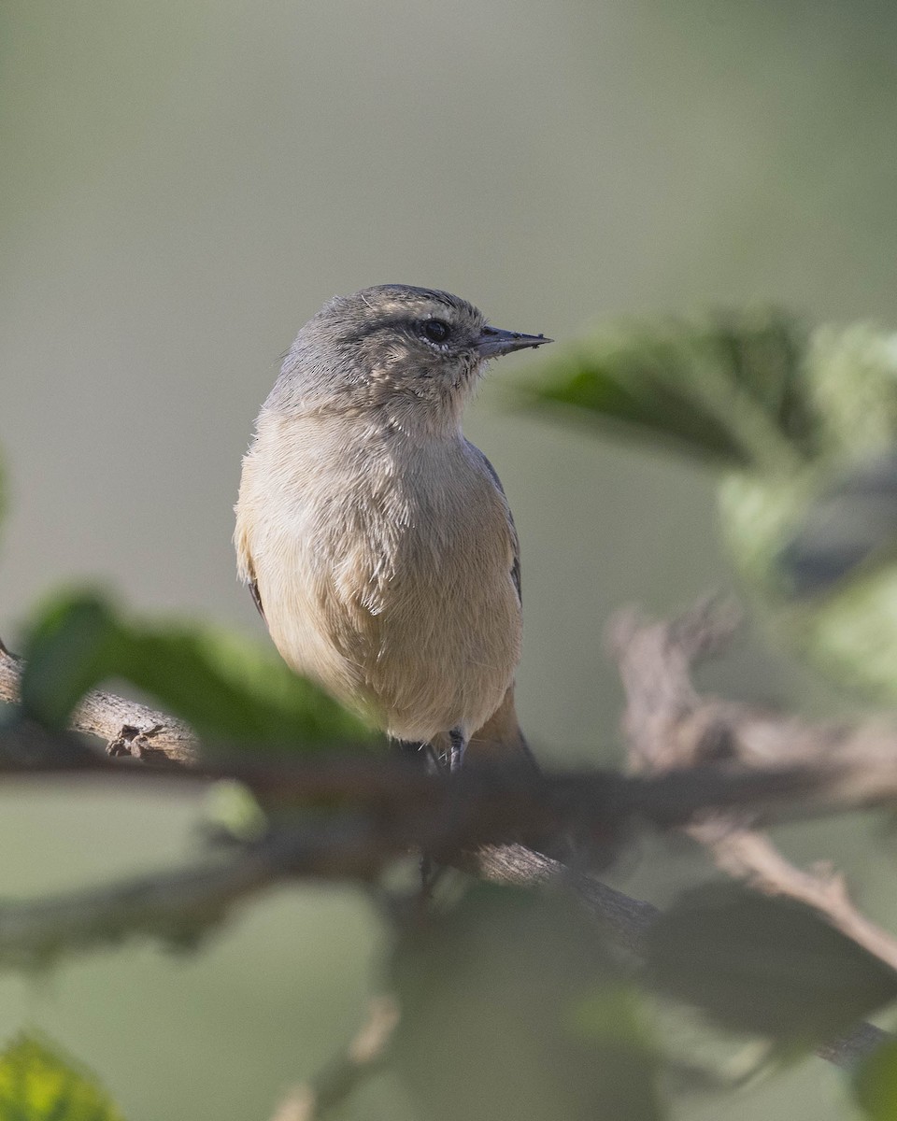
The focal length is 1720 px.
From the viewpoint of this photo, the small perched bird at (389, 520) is 0.23 meters away.
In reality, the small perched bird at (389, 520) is 0.04 meters wide.
